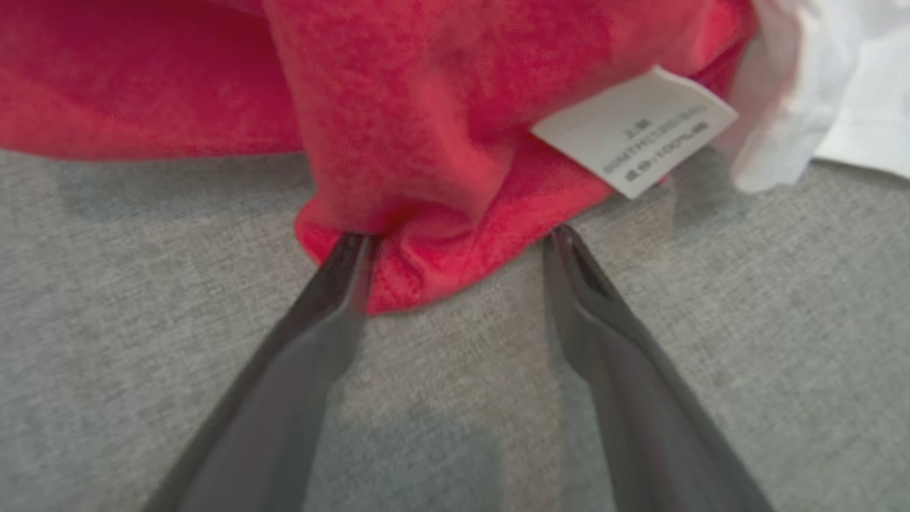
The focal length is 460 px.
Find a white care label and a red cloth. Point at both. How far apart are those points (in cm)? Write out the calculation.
White care label: pixel (638, 131), depth ≈ 8.5 cm
Red cloth: pixel (427, 264), depth ≈ 9.2 cm
Offset in the image plane ≈ 4.8 cm
Depth offset = 9.2 - 8.5 = 0.7 cm
Total distance = √(offset in the image plane² + depth offset²) = √(4.8² + 0.7²) = 4.9 cm
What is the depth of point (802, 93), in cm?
7.4
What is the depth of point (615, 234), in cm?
10.3
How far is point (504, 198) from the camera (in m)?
0.096
